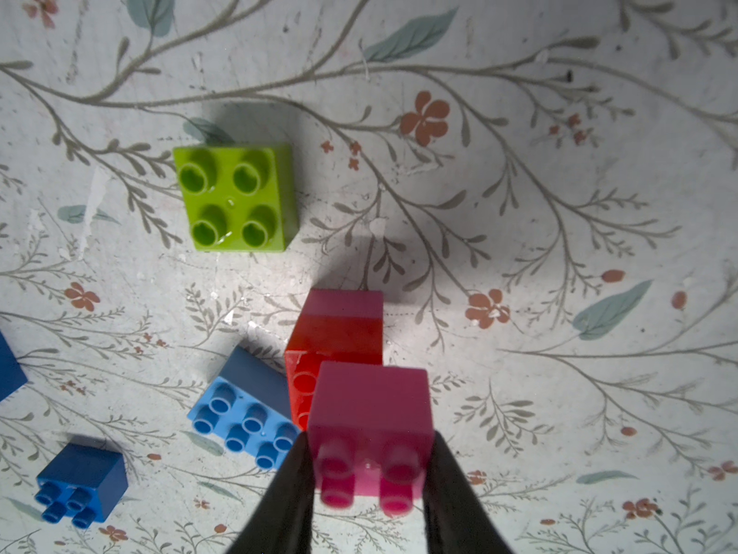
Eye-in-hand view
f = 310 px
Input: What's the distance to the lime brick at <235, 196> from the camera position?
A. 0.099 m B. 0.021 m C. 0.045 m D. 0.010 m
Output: A. 0.099 m
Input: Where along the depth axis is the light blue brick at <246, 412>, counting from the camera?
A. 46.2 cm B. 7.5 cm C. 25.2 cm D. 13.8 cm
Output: D. 13.8 cm
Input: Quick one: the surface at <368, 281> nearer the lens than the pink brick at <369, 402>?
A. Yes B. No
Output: B. No
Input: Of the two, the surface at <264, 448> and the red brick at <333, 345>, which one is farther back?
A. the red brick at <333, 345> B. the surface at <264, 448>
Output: B. the surface at <264, 448>
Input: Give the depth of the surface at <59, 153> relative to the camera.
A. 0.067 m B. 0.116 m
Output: B. 0.116 m
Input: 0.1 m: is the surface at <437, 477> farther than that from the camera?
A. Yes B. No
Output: B. No
